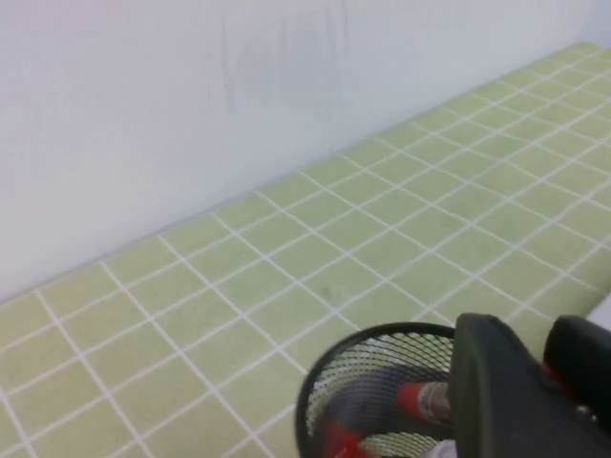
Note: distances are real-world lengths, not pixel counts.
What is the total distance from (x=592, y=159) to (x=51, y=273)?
18.30 inches

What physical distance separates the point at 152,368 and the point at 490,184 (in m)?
0.317

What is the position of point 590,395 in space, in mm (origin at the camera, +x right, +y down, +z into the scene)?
(46, 25, 93)

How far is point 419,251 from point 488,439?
374mm

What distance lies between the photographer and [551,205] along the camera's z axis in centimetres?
47.1

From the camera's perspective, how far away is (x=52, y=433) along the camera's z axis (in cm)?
32.9

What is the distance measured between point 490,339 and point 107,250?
400 mm

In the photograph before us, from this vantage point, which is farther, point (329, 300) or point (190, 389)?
point (329, 300)

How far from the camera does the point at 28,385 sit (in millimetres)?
358

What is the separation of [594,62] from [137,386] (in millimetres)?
630

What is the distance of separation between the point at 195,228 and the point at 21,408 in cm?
18.7

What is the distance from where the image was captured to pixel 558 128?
1.868 ft

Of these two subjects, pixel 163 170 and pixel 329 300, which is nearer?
pixel 329 300

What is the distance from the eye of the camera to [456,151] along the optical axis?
0.546 metres

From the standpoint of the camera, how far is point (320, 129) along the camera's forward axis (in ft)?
1.741

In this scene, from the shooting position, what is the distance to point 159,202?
0.463m

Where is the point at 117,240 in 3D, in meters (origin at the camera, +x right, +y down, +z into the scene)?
(-0.143, 0.003, 0.457)

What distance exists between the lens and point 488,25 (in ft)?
1.992

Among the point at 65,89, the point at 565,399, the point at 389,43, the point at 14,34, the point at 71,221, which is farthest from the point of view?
the point at 389,43

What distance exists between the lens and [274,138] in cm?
50.2

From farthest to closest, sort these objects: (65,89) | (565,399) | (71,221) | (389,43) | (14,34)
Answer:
(389,43) → (71,221) → (65,89) → (14,34) → (565,399)

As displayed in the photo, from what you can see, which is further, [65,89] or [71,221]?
[71,221]

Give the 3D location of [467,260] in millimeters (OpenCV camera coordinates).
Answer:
(123, 17, 425)
